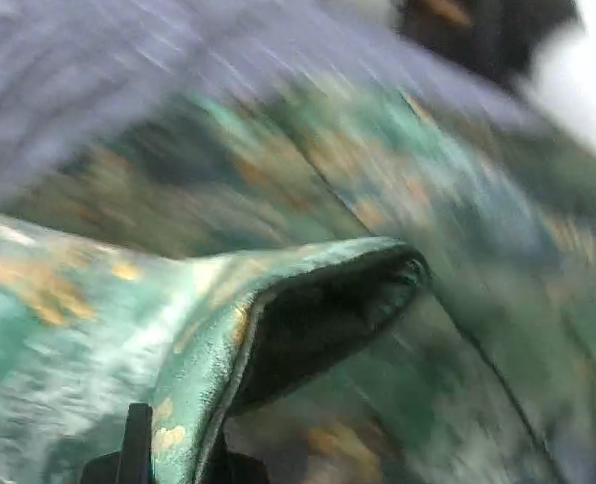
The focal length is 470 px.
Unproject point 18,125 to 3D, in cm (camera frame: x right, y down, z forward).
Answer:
(-33.2, -15.5, 49.7)

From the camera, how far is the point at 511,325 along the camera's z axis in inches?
13.30

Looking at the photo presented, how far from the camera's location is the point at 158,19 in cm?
91.8

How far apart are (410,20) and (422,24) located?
7.9 cm

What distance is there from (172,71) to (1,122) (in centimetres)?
27.0

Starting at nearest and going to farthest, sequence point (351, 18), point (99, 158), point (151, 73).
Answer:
point (99, 158) → point (151, 73) → point (351, 18)

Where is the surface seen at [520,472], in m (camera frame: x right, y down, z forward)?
(0.151, 0.135, 0.253)

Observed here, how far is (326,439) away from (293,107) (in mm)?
413

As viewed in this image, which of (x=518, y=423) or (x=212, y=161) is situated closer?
(x=518, y=423)

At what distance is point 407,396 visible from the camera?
28.2 centimetres

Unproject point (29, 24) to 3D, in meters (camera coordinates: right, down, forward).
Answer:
(-0.582, -0.537, 0.899)

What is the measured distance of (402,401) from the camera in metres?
0.28

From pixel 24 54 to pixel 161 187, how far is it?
0.59m

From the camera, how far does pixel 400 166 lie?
1.637 ft

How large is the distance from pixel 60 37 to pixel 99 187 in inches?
25.32

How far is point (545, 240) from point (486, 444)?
254mm

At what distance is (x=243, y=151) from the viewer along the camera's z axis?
47.7 cm

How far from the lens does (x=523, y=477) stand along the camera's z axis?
251 millimetres

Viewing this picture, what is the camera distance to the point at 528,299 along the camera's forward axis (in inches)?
14.30

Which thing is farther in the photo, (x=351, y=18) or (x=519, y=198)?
(x=351, y=18)

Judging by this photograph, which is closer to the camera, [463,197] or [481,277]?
[481,277]

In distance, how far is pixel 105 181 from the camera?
384mm

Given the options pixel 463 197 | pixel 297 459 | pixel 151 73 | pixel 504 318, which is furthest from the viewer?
pixel 151 73
